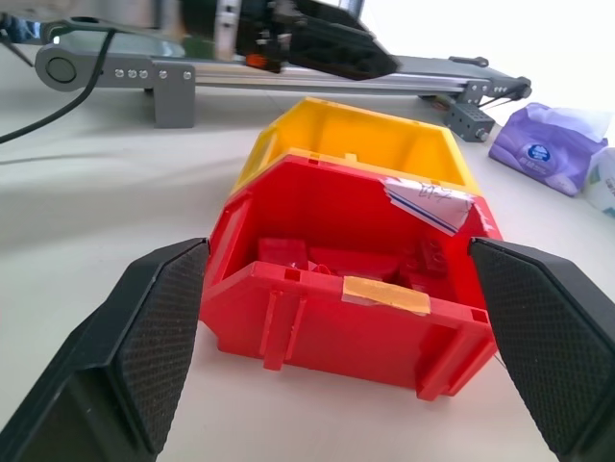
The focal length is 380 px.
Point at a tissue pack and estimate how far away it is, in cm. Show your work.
Location: (548, 143)
Opposite edges: (533, 177), (566, 110)
Size in pixels = sqrt((566 - 533)^2 + (177 - 110)^2) = 75 px
Actual size: about 9.7 cm
Depth = focal length * actual size / size in pixels = 380 * 9.7 / 75 = 49.1 cm
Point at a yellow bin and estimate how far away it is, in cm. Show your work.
Location: (332, 132)
Opposite edges: (254, 145), (457, 147)
Size in pixels = sqrt((457 - 254)^2 + (147 - 145)^2) = 203 px
Actual size: about 17.8 cm
Depth = focal length * actual size / size in pixels = 380 * 17.8 / 203 = 33.3 cm
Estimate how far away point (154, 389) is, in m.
0.07
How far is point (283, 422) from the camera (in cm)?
18.4
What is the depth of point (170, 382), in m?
0.07
